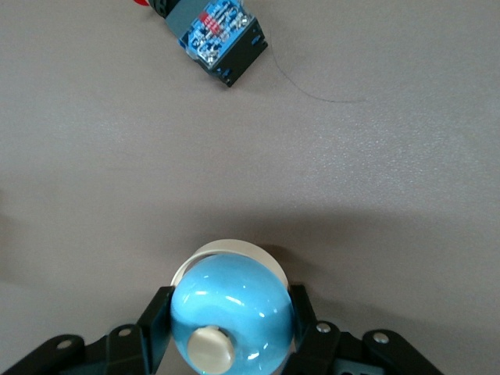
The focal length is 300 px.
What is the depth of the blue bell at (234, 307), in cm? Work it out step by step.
Physical span ≈ 5.3 cm
Endpoints: (170, 307), (292, 307)
Apparent span = 292 - 170 = 122 px
Depth = focal length · physical span / apparent span = 300 · 5.3 / 122 = 13.0 cm
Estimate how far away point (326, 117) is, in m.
0.157
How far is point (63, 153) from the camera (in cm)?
20.6
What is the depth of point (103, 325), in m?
0.196
